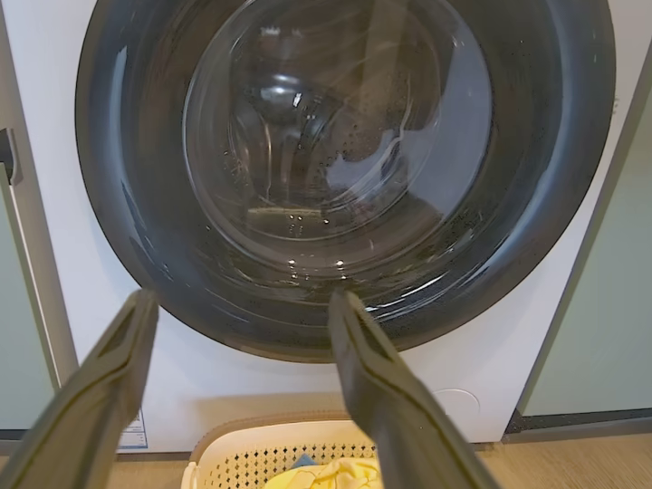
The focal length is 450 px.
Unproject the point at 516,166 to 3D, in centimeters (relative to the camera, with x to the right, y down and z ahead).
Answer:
(17.9, -7.4, 46.1)

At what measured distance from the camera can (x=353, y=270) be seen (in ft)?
1.69

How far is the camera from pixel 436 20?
0.41 meters

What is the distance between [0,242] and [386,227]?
1.378 ft

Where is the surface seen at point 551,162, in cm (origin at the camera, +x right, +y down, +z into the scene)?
(20.8, -7.6, 45.5)

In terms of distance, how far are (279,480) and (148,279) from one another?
29.4cm

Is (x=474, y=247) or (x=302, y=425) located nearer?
(x=474, y=247)

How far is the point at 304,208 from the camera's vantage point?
1.596 ft

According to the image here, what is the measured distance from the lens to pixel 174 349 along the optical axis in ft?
1.73

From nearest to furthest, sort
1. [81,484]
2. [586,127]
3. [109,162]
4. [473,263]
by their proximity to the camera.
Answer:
[81,484]
[109,162]
[586,127]
[473,263]

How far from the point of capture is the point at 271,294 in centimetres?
49.1

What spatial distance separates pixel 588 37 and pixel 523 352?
385mm

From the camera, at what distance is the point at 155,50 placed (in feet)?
1.17

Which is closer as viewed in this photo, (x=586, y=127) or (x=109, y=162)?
(x=109, y=162)

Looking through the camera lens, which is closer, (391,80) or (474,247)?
(391,80)

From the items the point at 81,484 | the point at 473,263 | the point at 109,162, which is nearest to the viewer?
the point at 81,484

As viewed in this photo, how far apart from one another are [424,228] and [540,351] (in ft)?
0.89

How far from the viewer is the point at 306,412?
562mm

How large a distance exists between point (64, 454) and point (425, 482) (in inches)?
2.08

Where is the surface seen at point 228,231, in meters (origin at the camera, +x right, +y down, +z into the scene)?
(-0.104, -0.013, 0.473)

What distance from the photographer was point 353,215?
498 millimetres

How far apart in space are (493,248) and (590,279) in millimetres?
172

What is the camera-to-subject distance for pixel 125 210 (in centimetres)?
40.7
